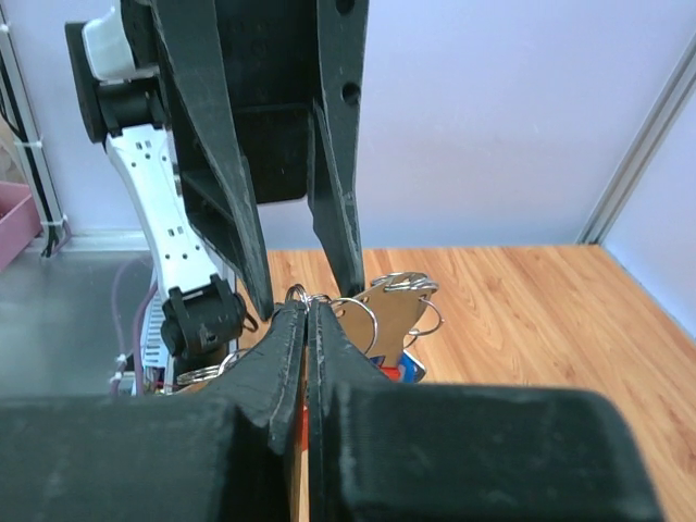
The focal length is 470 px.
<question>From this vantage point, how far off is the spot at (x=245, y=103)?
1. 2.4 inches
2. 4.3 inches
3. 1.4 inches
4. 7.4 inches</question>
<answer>4</answer>
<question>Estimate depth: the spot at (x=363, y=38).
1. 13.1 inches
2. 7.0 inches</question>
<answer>2</answer>
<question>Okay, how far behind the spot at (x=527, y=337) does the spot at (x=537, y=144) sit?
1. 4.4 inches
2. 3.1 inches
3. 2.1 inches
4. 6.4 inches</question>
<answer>1</answer>
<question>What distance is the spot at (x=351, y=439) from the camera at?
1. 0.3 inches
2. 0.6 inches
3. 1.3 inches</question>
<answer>3</answer>
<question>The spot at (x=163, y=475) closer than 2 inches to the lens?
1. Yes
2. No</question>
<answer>1</answer>
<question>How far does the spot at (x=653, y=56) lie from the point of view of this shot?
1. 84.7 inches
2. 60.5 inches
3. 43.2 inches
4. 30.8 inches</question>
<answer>4</answer>
